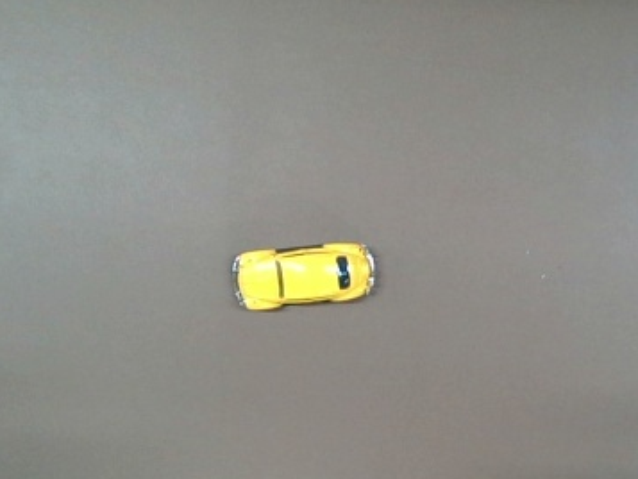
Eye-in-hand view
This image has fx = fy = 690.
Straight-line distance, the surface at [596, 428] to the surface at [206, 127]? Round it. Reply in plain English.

From the surface at [596, 428] to the surface at [206, 127] it is 40 centimetres.

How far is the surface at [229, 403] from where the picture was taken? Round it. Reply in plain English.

Seen from the camera, the surface at [229, 403] lies at a depth of 58 centimetres.

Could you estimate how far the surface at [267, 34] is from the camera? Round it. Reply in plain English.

As far as I can tell, the surface at [267, 34] is 57 centimetres from the camera.

